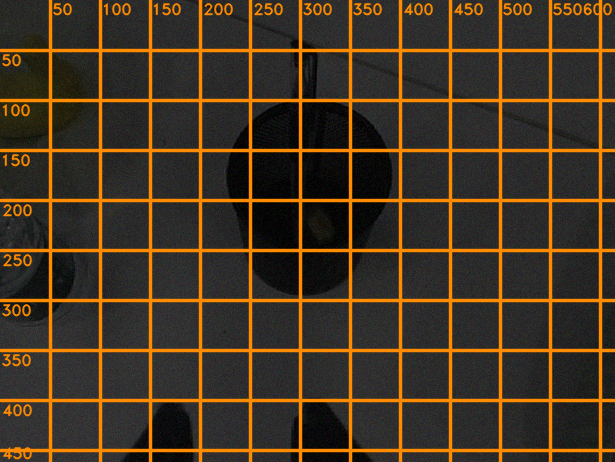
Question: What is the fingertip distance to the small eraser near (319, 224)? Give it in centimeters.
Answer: 28.5 centimeters

